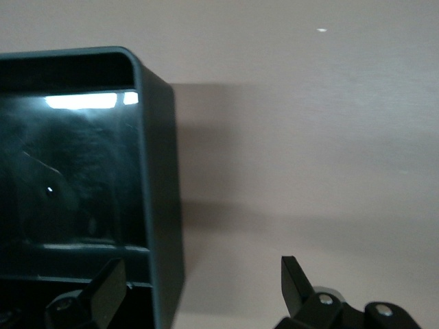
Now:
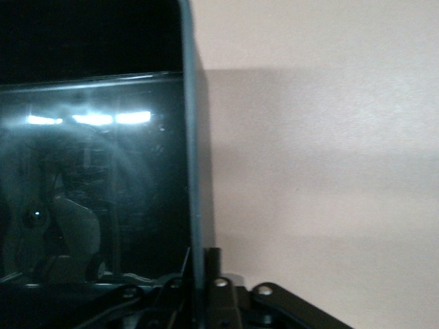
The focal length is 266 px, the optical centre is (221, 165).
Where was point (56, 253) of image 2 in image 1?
[62, 221]
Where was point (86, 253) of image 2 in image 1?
[85, 222]
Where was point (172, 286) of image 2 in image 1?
on the gripper
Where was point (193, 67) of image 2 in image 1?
[139, 101]
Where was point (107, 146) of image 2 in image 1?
[98, 140]
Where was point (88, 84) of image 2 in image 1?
[82, 92]
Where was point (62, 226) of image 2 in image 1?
[66, 201]
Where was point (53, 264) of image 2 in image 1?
[60, 229]
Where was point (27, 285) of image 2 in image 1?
[42, 244]
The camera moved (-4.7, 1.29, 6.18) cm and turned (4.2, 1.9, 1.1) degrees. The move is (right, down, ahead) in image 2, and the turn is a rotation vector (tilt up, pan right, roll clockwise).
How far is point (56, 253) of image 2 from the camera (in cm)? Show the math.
In image 1: (62, 221)
Lens distortion: small
Corrected for the turn = (62, 221) rotated by (-4.2, -1.9, -1.1) degrees = (48, 246)
Parallax in x = 48 - 56 = -8 px, too small to triangulate
Depth by eye ≈ 23.2 cm
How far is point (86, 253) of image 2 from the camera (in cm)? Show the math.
In image 1: (85, 222)
Lens distortion: small
Corrected for the turn = (85, 222) rotated by (-4.2, -1.9, -1.1) degrees = (72, 247)
Parallax in x = 72 - 86 = -14 px
Pixels from centre = 72 - 221 = -149 px
Depth = (focal length · move right - pixels from centre · move ahead) / parallax = (266 · (-4.7) - (-149) · 6.18) / (-14) = (-1250.2 - (-920.82)) / (-14) = -329.38 / (-14) = 23.5 cm
